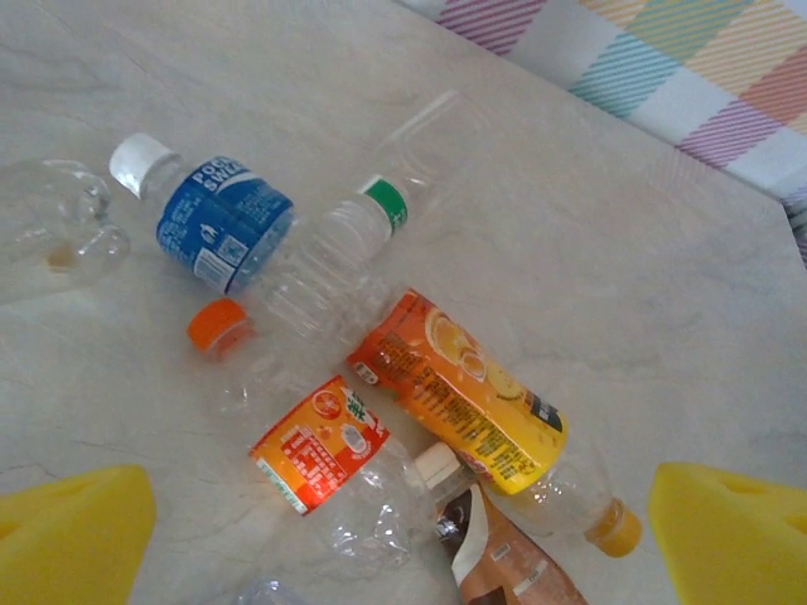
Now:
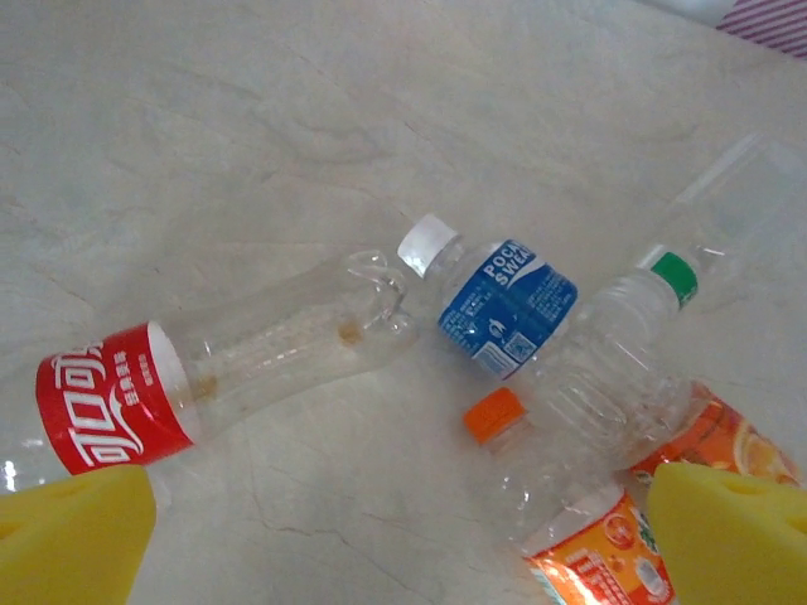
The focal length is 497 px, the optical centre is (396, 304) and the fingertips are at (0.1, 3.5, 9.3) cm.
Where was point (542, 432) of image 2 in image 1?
[264, 334]
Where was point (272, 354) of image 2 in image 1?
out of view
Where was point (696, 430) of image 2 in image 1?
[395, 315]
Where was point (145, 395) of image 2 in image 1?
out of view
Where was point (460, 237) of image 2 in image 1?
[177, 156]
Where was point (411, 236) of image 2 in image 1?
[121, 151]
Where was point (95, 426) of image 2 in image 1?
out of view
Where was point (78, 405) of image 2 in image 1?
out of view
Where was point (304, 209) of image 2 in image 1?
[2, 133]
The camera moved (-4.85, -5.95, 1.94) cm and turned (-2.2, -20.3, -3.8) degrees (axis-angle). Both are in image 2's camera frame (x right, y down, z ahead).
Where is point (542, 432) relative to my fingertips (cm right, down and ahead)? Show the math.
Match in image 1: (264, 334)
Lens distortion: small
Corrected for the turn = (264, 334) rotated by (2.2, 20.3, 3.8) degrees = (442, 311)
Disparity in y = 311 - 432 = -121 px
Pixels from centre = 311 - 304 = 7 px
Depth = (focal length * move down - pixels from centre * move ahead) / disparity = (497 * (-5.95) - 7 * 1.94) / (-121) = (-2957.15 - 13.58) / (-121) = -2970.73 / (-121) = 24.6 cm
Right of the camera = (x - centre x) * depth / focal length = (542 - 396) * 24.6 / 497 = 7.2 cm
Down from the camera = (y - centre y) * depth / focal length = (432 - 304) * 24.6 / 497 = 6.3 cm
Offset = (right, down, depth) - fingertips = (7.2, 6.3, 24.6) - (0.1, 3.5, 9.3) = (7.1, 2.8, 15.3) cm
Is that point where the fingertips would close? no
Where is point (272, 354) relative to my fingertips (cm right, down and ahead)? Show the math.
Match in image 1: out of view, so can't triangulate
Estimated depth ≈ 27.4 cm
Right of the camera = (x - centre x) * depth / focal length = (272 - 396) * 27.4 / 497 = -6.8 cm
Down from the camera = (y - centre y) * depth / focal length = (354 - 304) * 27.4 / 497 = 2.8 cm
Offset = (right, down, depth) - fingertips = (-6.8, 2.8, 27.4) - (0.1, 3.5, 9.3) = (-6.9, -0.7, 18.1) cm
Is that point where the fingertips would close? no
